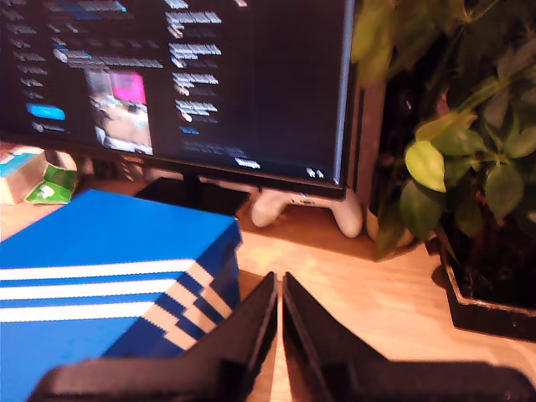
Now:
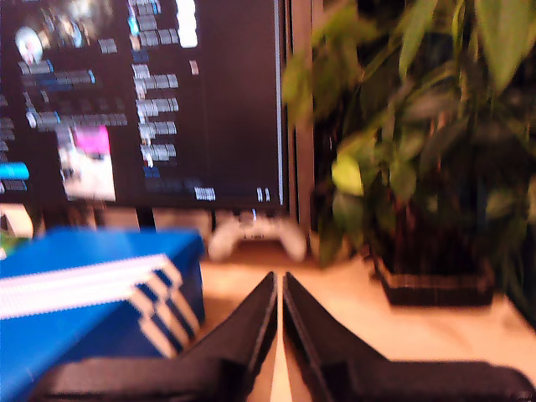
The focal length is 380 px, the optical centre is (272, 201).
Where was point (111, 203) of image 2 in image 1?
[149, 157]
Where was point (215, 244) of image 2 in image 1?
[259, 206]
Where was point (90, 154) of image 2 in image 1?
[124, 99]
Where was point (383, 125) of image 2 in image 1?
[488, 98]
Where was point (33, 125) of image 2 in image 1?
[63, 59]
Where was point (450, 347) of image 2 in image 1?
hidden
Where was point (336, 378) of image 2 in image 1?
on the gripper
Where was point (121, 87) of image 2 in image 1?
[155, 21]
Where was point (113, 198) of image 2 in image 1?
[148, 152]
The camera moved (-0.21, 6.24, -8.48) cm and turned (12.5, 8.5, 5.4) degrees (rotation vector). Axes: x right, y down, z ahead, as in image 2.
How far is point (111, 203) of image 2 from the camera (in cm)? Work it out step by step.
Same point in image 1: (149, 157)
Lens distortion: small
Without the rotation = (149, 157) rotated by (-12.5, -8.5, -5.4) degrees = (83, 255)
Shift in y = 255 − 203 = 52 px
Pixels from centre = 255 − 201 = 54 px
Depth = (focal length × move down − pixels from centre × move ahead) / shift = (380 × 6.24 − 54 × (-8.48)) / 52 = (2371.2 − (-457.92)) / 52 = 2829.12 / 52 = 54.4 cm
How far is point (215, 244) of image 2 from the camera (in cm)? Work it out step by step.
Same point in image 1: (259, 206)
Lens distortion: small
Without the rotation = (259, 206) rotated by (-12.5, -8.5, -5.4) degrees = (205, 295)
Shift in y = 295 − 244 = 51 px
Pixels from centre = 295 − 201 = 94 px
Depth = (focal length × move down − pixels from centre × move ahead) / shift = (380 × 6.24 − 94 × (-8.48)) / 51 = (2371.2 − (-797.12)) / 51 = 3168.32 / 51 = 62.1 cm
